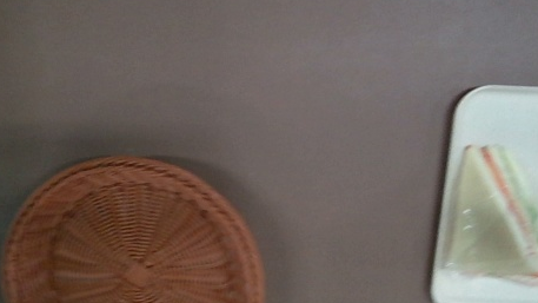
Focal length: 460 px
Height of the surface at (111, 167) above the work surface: 5 centimetres
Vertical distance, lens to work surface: 52 centimetres
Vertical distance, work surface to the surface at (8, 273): 5 centimetres
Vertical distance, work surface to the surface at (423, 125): 0 centimetres
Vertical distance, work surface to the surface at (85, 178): 4 centimetres
